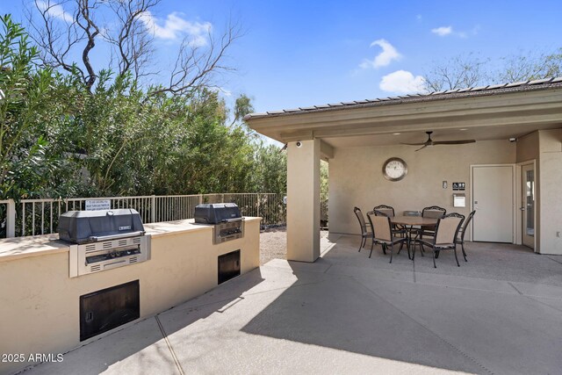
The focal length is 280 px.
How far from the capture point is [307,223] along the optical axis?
5.57 meters

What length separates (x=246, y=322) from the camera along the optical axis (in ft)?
9.82

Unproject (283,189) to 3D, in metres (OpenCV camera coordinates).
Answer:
(0.09, 0.07, 11.30)

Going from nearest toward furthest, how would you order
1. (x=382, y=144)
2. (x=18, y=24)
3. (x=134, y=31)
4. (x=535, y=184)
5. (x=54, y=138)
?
1. (x=18, y=24)
2. (x=54, y=138)
3. (x=535, y=184)
4. (x=382, y=144)
5. (x=134, y=31)

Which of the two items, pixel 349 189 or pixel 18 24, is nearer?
pixel 18 24

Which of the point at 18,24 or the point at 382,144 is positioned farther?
the point at 382,144

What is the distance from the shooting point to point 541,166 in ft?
19.8

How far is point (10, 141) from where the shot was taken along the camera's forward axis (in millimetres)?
3309

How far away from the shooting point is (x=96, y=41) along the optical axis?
10.5 meters

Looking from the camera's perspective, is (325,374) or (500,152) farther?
(500,152)

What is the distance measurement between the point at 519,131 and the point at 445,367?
6349 millimetres

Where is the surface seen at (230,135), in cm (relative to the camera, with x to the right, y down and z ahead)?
(-157, -161, 873)

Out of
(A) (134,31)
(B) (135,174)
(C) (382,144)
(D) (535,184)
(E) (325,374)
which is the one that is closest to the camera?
(E) (325,374)

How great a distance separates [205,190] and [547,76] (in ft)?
52.4

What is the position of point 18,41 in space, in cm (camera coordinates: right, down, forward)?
(-292, -162, 311)

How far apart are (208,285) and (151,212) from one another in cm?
206

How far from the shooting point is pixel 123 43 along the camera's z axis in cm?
1087

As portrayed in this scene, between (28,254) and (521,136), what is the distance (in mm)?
9333

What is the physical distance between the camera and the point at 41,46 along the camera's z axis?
966 cm

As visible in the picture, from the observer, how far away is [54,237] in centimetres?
282

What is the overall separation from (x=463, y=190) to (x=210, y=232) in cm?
708

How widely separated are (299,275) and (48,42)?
1196 cm

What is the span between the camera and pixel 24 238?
2.75 meters
